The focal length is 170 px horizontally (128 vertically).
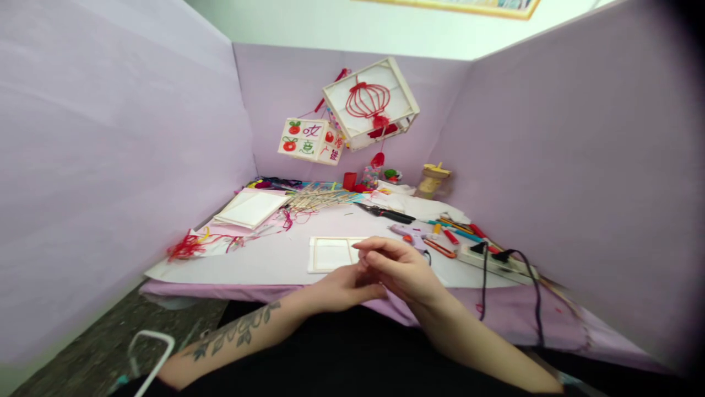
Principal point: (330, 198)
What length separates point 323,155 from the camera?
21.78 inches

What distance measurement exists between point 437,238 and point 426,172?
31.7 cm

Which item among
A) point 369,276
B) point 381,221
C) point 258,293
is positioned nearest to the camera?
point 369,276

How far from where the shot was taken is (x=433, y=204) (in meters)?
0.61

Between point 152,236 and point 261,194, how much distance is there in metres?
0.31

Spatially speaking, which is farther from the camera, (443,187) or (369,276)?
(443,187)

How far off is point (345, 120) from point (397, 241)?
0.44 m

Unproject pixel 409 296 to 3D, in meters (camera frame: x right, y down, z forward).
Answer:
(0.095, 0.156, 0.208)

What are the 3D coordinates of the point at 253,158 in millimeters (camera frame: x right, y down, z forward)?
(-342, -237, 774)

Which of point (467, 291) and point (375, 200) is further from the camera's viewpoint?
point (375, 200)

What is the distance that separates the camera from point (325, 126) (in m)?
0.51

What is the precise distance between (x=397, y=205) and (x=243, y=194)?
1.800 feet

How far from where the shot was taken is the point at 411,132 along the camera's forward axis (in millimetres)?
727

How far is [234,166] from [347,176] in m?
0.43

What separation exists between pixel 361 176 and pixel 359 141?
20.9 cm

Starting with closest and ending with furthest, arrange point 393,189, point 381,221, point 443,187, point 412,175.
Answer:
point 381,221 → point 443,187 → point 393,189 → point 412,175

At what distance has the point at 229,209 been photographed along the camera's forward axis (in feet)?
1.65

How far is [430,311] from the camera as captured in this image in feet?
0.68

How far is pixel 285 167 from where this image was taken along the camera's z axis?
2.693 ft

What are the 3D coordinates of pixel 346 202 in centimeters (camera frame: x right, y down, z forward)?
(6.1, 1.9, 65.4)

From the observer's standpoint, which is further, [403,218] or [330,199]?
[330,199]

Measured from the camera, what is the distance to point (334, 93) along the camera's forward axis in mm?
470

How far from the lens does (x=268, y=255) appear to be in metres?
0.39
